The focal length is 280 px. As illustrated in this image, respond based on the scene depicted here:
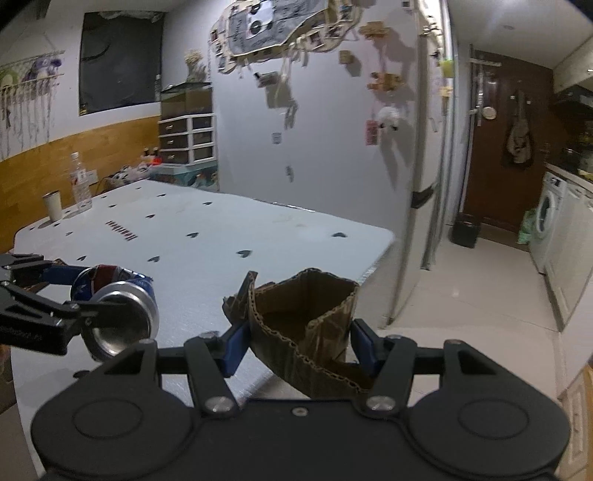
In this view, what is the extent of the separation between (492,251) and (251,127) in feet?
7.317

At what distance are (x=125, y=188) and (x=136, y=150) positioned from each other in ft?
2.447

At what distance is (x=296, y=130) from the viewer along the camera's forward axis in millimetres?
1182

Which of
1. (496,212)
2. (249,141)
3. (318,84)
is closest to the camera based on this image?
(318,84)

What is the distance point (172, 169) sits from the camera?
1.367 metres

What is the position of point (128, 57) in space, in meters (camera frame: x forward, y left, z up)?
(1.243, 1.224, 1.395)

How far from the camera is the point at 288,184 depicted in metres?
1.333

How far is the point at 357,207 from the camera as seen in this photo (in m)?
1.177

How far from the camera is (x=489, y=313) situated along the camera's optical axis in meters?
1.384

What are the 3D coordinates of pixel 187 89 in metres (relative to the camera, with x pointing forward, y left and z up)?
(1.219, 0.639, 0.923)

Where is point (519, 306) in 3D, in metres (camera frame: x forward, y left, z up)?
(1.411, -1.443, -0.329)

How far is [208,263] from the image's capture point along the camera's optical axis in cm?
45.8

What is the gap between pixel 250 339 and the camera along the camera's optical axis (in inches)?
4.93

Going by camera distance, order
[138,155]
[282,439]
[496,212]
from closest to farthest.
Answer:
[282,439]
[138,155]
[496,212]

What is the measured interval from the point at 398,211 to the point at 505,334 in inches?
38.99

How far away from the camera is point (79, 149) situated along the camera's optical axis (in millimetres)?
1183

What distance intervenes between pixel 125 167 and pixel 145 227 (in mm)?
1247

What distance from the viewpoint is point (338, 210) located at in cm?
123.3

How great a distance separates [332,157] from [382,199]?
0.921 ft

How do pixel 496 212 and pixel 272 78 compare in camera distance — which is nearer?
pixel 272 78

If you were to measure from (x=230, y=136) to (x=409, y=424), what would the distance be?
1.615 meters

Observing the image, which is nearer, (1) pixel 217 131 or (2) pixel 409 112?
(2) pixel 409 112

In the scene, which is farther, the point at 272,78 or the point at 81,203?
the point at 272,78
